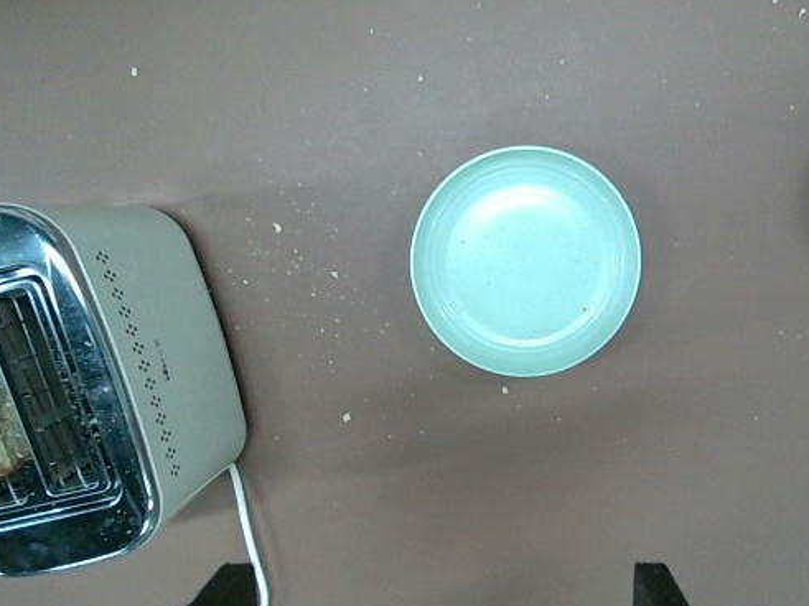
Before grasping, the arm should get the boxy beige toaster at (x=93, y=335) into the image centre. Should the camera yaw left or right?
left
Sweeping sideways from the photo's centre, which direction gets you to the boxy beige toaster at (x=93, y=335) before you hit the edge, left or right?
left
